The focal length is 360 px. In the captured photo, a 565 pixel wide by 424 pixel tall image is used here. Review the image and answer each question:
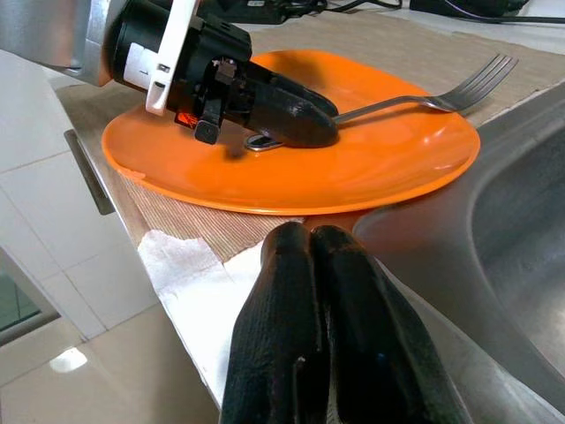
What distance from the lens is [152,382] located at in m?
0.890

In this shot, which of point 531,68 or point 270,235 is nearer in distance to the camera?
point 270,235

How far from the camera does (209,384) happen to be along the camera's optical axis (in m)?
0.131

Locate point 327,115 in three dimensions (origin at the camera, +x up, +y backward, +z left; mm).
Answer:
(62, -232, -31)

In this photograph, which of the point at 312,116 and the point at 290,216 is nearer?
the point at 290,216

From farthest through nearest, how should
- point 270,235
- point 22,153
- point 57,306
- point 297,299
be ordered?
point 57,306 > point 22,153 > point 270,235 > point 297,299

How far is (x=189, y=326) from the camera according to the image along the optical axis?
5.82 inches

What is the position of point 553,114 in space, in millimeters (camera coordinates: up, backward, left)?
(73, -269, -213)

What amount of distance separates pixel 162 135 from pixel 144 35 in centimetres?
7.6

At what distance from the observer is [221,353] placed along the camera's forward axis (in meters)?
0.138

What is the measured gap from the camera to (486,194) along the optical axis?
0.715 feet

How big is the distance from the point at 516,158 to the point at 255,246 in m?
0.191

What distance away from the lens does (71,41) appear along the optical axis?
0.180 meters

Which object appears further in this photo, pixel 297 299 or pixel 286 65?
pixel 286 65

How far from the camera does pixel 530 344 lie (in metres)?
0.134

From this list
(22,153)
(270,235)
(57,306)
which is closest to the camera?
(270,235)

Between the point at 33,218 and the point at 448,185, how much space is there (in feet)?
2.798

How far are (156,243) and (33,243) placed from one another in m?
0.790

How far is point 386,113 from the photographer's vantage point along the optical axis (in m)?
0.256

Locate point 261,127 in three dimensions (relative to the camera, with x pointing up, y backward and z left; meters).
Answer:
(0.051, -0.221, 0.011)

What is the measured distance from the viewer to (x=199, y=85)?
194 mm

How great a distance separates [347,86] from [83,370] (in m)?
1.008

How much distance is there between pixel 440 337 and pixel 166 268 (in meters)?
0.124
